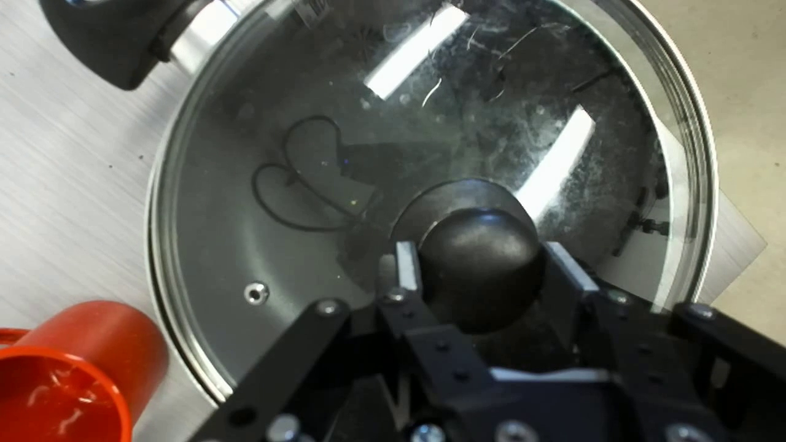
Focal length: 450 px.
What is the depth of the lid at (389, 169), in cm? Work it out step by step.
Real size ≈ 24.6 cm
Endpoints: (151, 220), (701, 104)
Size in pixels = √((701 − 151)² + (220 − 104)²) = 562 px
Distance = focal length × real size ÷ size in pixels = 450 × 24.6 ÷ 562 = 19.7 cm
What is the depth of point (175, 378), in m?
0.327
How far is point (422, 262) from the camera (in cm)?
16.1
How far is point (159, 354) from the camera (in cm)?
30.6
